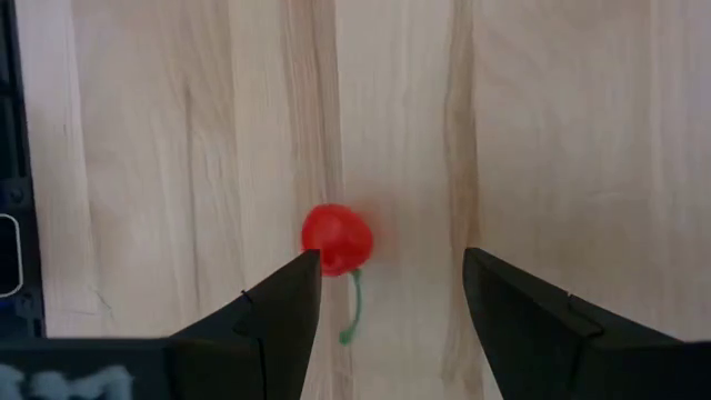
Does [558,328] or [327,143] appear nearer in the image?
[558,328]

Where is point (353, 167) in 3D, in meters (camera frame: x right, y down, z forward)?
(-0.001, -0.013, 0.132)

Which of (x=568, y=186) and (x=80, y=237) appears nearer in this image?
(x=568, y=186)

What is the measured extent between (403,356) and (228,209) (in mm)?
92

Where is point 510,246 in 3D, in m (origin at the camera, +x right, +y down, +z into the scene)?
(0.050, 0.014, 0.116)

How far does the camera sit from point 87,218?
7.26 inches

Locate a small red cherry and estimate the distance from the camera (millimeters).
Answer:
[338,236], 122 millimeters

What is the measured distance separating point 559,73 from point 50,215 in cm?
24.8

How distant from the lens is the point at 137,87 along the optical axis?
0.547 feet

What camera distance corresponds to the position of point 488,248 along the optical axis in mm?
118

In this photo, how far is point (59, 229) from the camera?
192 millimetres

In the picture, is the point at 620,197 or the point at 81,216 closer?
the point at 620,197

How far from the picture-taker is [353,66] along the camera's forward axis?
130 mm

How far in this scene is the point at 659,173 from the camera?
0.10 m

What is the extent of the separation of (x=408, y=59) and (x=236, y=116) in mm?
74

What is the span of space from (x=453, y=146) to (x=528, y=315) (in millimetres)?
64

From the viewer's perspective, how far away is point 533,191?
11.2 centimetres

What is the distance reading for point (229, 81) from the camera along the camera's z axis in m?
0.15
